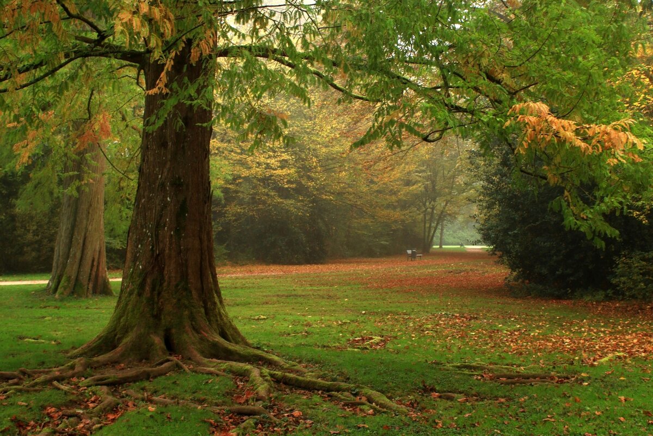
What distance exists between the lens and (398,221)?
4666 centimetres

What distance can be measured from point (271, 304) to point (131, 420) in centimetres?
1129

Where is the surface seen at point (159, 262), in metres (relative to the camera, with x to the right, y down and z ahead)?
(-2.47, 0.66, 8.54)

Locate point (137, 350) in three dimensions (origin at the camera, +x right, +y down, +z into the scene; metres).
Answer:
(-2.72, 1.90, 8.30)

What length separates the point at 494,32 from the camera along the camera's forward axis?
27.9ft

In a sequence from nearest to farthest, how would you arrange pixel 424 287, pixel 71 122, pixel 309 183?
pixel 71 122 → pixel 424 287 → pixel 309 183

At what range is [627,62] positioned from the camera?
9.38m

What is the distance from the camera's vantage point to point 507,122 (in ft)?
21.8

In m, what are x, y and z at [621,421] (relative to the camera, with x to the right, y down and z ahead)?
(3.29, 2.26, 6.43)

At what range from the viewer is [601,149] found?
20.2 feet

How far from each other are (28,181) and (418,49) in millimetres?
25073

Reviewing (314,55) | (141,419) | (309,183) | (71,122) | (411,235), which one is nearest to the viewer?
(141,419)

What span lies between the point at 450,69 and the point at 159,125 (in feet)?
13.4

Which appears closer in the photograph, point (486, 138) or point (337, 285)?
point (486, 138)

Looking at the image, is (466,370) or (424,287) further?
(424,287)

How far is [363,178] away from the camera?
3994cm

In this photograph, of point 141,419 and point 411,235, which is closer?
point 141,419

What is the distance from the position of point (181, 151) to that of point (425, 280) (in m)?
18.0

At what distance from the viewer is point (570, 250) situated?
1833cm

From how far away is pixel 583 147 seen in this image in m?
6.19

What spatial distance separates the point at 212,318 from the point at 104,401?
2.58 metres

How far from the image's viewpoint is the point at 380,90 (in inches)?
330

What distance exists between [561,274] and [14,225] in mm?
24998
